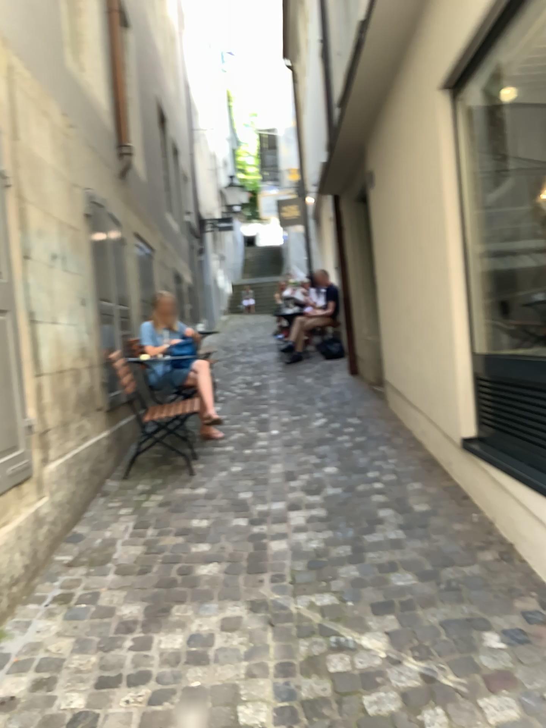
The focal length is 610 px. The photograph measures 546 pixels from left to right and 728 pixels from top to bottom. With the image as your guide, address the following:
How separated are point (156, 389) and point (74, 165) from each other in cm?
180

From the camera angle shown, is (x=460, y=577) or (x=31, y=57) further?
(x=31, y=57)

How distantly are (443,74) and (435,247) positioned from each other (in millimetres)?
935

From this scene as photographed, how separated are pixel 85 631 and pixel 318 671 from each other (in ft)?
3.02

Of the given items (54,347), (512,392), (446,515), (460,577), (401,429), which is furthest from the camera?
(401,429)

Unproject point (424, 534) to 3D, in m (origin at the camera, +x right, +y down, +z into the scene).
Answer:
(0.72, 0.83, 2.94)

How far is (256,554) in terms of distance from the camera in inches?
115

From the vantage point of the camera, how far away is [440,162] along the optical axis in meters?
3.33

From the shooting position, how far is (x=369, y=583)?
2551 millimetres

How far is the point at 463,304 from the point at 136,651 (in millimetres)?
2305

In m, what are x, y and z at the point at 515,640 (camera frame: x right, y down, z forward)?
(0.82, 0.94, 2.07)

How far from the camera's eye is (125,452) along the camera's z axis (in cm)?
459

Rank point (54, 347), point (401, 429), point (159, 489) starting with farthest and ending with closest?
point (401, 429)
point (159, 489)
point (54, 347)

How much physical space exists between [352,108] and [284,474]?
2.92 meters

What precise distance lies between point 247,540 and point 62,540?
0.96 m

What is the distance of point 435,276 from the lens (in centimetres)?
363

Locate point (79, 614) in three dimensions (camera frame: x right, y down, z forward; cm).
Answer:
(-78, 101, 245)

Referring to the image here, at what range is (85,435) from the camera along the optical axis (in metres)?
3.81

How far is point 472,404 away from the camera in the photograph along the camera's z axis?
129 inches

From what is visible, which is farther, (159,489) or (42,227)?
(159,489)

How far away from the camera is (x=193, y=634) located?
2.29 m

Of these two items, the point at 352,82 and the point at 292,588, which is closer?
the point at 292,588

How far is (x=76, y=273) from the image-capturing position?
3.94 m
